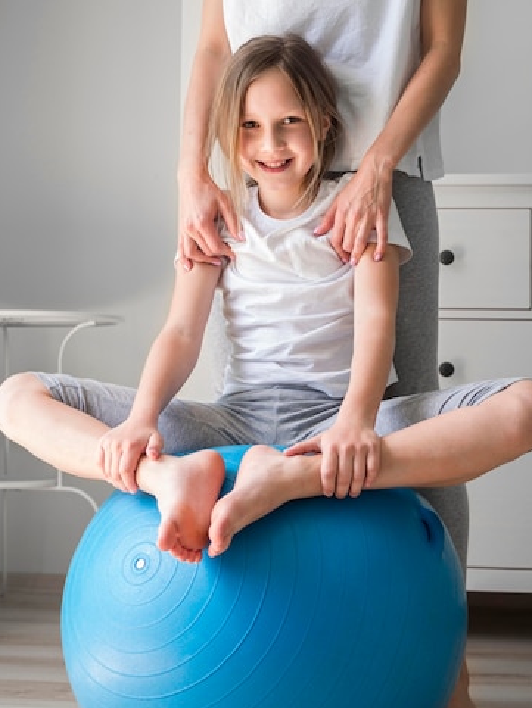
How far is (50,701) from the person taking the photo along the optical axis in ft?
6.42

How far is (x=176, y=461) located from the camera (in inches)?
57.1

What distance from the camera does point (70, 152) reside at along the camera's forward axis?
10.5 feet

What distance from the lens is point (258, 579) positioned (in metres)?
1.37

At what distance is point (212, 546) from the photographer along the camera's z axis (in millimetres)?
1358

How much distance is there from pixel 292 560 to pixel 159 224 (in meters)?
1.88

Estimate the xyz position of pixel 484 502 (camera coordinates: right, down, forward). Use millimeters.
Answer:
(456, 311, 2495)

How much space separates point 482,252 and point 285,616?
4.35ft

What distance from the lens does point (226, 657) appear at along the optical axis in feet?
4.44

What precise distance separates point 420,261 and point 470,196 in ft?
2.37

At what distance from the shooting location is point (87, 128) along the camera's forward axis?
319cm

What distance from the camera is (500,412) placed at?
1.51 metres

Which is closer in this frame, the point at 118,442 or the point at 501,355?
the point at 118,442

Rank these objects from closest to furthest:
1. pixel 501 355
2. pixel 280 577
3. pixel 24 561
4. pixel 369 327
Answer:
1. pixel 280 577
2. pixel 369 327
3. pixel 501 355
4. pixel 24 561

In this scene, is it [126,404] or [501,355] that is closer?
[126,404]

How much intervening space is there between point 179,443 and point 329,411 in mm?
223

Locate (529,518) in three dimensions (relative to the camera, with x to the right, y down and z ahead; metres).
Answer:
(0.55, 0.34, 2.49)

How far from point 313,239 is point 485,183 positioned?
859 millimetres

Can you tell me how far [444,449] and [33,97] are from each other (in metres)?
2.07

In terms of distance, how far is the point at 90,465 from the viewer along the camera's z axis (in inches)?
60.8

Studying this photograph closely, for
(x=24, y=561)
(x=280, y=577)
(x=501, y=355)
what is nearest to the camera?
(x=280, y=577)

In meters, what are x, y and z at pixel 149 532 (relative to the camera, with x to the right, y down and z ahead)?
(-0.14, 0.21, 1.44)
